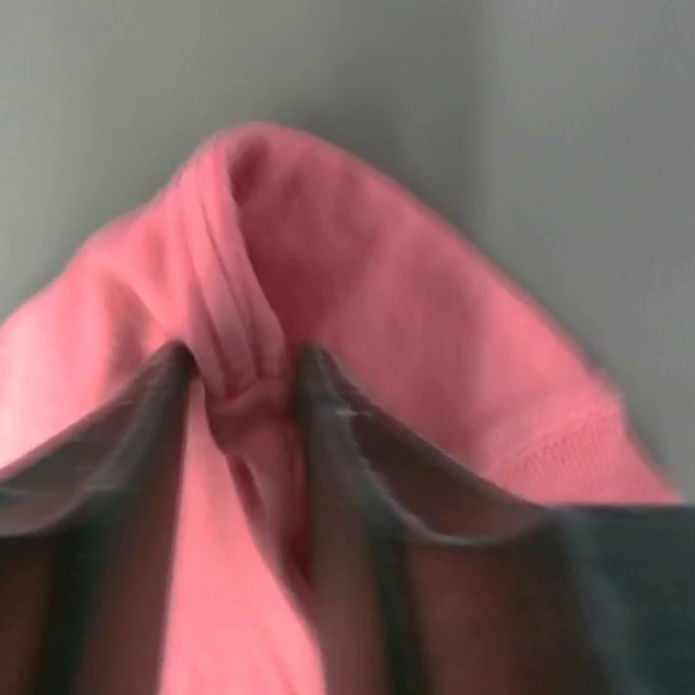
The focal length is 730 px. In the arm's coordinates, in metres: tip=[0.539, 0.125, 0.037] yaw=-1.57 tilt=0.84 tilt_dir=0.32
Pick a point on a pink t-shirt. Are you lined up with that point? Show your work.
Pink t-shirt: pixel (280, 274)
Going straight down, the gripper lands at: (242, 360)
Offset right in the image ≈ 0.009 m
Offset up in the image ≈ 0.018 m
Image right, in the arm's axes = (cos(yaw), sin(yaw)) = (cos(-1.57), sin(-1.57)) = (0.001, -1.000)
Image up, in the arm's axes = (-sin(yaw), cos(yaw)) = (1.000, 0.001)
Move = offset right * image right + offset up * image up = 0.009 * (0.001, -1.000) + 0.018 * (1.000, 0.001) = (0.018, -0.009) m
Goal = tip + move = (0.539, 0.125) + (0.018, -0.009) = (0.557, 0.116) m
Length of the move = sqrt(0.018^2 + (-0.009)^2) = 0.02012 m
Lined up (within 0.02 m)? 0.02012 >= 0.02, so no
